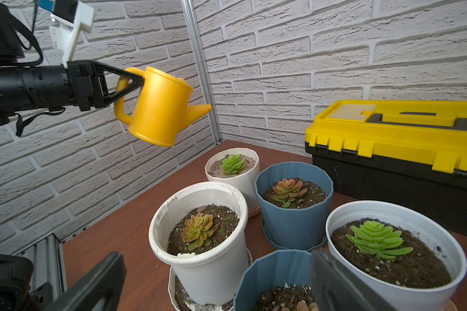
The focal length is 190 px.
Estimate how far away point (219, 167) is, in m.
0.532
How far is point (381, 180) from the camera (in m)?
0.392
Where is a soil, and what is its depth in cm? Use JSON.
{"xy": [416, 270], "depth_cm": 22.9}
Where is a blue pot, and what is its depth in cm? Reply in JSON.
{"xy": [295, 228], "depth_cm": 32.8}
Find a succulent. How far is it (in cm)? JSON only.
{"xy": [376, 239], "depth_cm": 25.0}
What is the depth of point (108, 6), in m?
0.637
